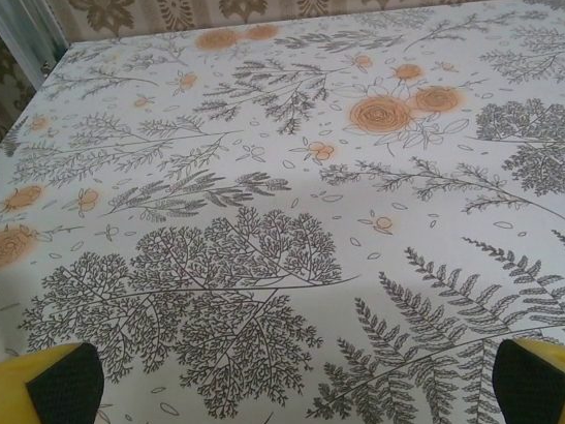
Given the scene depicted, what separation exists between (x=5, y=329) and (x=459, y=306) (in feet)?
0.697

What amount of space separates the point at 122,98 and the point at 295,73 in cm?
13.8

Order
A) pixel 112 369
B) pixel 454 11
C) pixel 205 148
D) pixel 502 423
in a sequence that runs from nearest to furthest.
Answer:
pixel 502 423
pixel 112 369
pixel 205 148
pixel 454 11

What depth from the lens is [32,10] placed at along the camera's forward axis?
1.325 feet

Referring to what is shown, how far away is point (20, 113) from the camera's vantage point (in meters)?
0.413

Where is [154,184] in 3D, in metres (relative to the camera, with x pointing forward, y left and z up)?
(0.249, 0.079, 0.017)

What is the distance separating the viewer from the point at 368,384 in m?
0.158

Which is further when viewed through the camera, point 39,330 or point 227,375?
point 39,330

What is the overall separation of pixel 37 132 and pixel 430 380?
1.008ft

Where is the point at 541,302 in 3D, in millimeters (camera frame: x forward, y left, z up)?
(171, -113, -39)

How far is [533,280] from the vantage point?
178 millimetres

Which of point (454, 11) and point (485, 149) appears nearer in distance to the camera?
point (485, 149)

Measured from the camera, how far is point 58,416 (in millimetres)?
80

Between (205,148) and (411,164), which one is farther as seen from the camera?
(205,148)

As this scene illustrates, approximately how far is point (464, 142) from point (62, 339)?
9.52 inches

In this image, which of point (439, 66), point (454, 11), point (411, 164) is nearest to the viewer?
point (411, 164)

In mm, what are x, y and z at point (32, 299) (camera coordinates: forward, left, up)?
(203, 126, -44)

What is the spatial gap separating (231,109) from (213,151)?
0.151 feet

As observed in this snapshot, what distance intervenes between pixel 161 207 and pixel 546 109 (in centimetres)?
24.9

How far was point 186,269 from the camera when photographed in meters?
0.204

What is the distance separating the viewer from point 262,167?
24.8 centimetres

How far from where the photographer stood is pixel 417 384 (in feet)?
0.511

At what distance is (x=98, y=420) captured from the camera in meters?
0.161
